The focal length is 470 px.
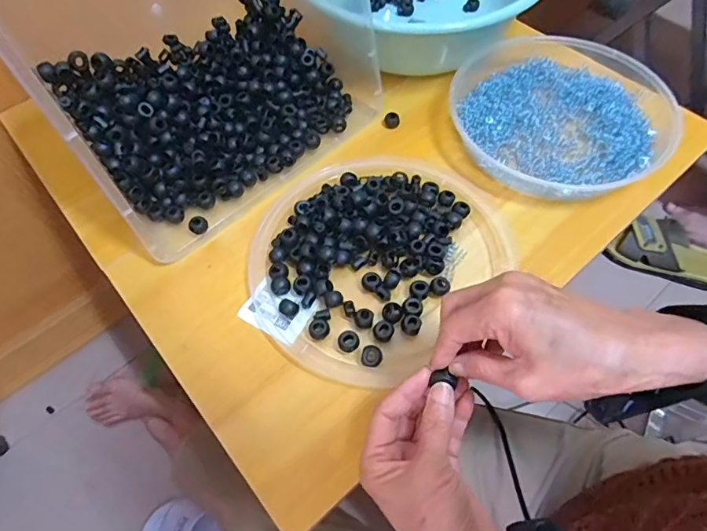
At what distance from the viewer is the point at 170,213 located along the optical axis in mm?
470

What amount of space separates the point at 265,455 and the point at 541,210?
0.342 metres

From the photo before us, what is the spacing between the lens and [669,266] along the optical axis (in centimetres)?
95.7

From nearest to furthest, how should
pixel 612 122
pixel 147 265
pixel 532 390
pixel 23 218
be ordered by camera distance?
pixel 532 390
pixel 147 265
pixel 612 122
pixel 23 218

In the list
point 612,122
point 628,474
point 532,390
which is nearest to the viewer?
point 532,390

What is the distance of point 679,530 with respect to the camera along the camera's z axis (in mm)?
269

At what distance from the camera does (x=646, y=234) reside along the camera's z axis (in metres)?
0.950

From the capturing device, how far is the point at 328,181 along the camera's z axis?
1.606 ft

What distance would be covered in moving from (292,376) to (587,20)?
1.609m

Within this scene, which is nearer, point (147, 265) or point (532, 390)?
point (532, 390)

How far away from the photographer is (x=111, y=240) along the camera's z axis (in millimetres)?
472

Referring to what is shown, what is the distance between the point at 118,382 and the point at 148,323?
0.469 m

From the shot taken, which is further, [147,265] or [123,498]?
[123,498]

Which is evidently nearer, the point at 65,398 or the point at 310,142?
the point at 310,142

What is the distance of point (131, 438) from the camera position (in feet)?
2.852

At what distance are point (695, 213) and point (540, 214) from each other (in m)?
0.786

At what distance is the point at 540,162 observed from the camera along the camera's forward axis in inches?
19.57

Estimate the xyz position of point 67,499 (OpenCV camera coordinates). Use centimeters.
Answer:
(-49.9, 41.0, 82.8)

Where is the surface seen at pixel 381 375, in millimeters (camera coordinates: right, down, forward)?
(23, 89, 383)

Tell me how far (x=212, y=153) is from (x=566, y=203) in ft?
1.187

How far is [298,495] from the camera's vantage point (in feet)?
1.140

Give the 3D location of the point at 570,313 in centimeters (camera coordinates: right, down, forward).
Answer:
(11.8, 2.6, 25.7)

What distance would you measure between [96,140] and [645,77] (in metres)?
0.579
